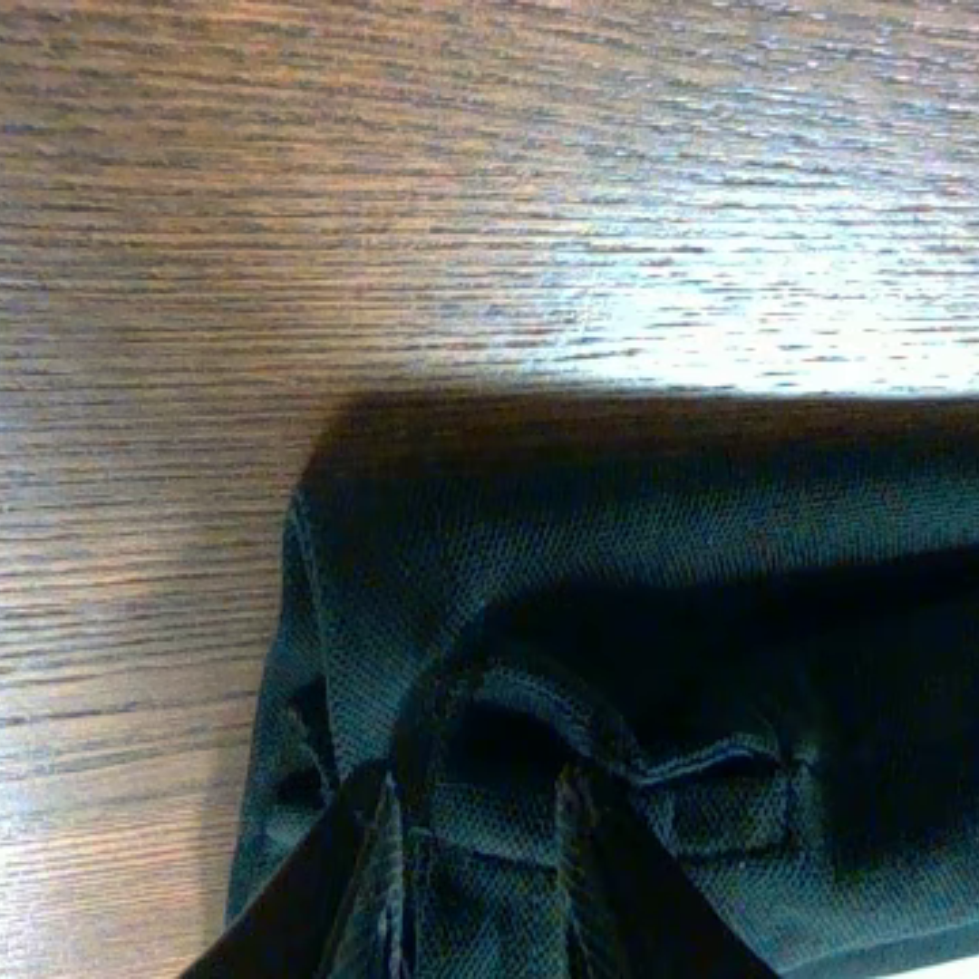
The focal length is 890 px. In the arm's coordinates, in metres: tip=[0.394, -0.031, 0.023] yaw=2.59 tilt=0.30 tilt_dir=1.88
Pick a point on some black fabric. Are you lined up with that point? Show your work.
Black fabric: pixel (841, 626)
Where the gripper would land: (444, 667)
Offset right in the picture: about 0.064 m
Offset up in the picture: about -0.014 m (measured in the arm's xy plane; from this camera angle, the point appears above the landing spot)
Picture right, in the arm's axes = (cos(yaw), sin(yaw)) = (cos(2.59), sin(2.59)) = (-0.852, 0.524)
Picture up, in the arm's axes = (-sin(yaw), cos(yaw)) = (-0.524, -0.852)
Move = offset right * picture right + offset up * picture up = 0.064 * (-0.852, 0.524) + (-0.014) * (-0.524, -0.852) = (-0.047, 0.045) m
Target = tip + move = (0.394, -0.031) + (-0.047, 0.045) = (0.347, 0.014) m
Length of the move = sqrt((-0.047)^2 + 0.045^2) = 0.065 m
Lined up (within 0.02 m)? 0.065 >= 0.02, so no
